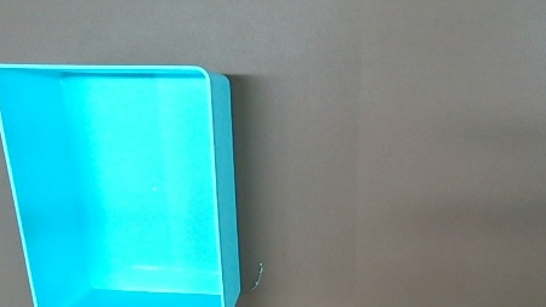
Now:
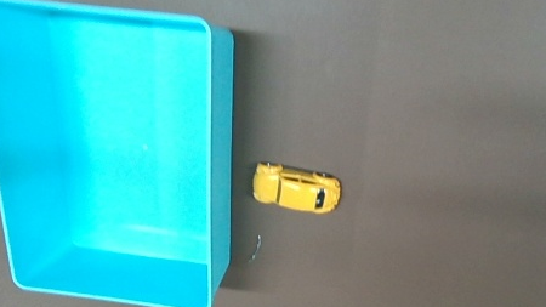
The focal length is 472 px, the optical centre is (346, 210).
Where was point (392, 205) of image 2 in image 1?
[388, 224]
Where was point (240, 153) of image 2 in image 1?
[243, 188]
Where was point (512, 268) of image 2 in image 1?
[508, 274]
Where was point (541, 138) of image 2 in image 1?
[520, 149]
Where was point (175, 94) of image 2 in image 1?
[179, 138]
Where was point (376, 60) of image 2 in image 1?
[360, 91]
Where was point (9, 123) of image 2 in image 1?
[30, 177]
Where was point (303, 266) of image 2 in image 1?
[310, 289]
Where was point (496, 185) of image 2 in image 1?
[484, 196]
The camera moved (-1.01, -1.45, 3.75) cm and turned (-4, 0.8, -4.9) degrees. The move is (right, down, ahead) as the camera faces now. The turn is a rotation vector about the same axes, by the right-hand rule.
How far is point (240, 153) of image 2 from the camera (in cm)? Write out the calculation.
Same point in image 1: (243, 188)
Lens distortion: small
Without the rotation = (243, 188) rotated by (4, -0.8, 4.9) degrees = (239, 146)
Disparity in y = 146 - 153 = -7 px, too small to triangulate
Estimated depth ≈ 57.8 cm
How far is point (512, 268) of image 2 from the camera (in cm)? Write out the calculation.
Same point in image 1: (508, 274)
Lens distortion: small
Without the rotation = (508, 274) rotated by (4, -0.8, 4.9) degrees = (495, 254)
Disparity in x = 495 - 512 = -17 px
Pixels from centre = 495 - 346 = 149 px
Depth = (focal length · move right - pixels from centre · move ahead) / disparity = (472 · (-1.01) - 149 · 3.75) / (-17) = (-476.72 - 558.75) / (-17) = -1035.47 / (-17) = 60.9 cm
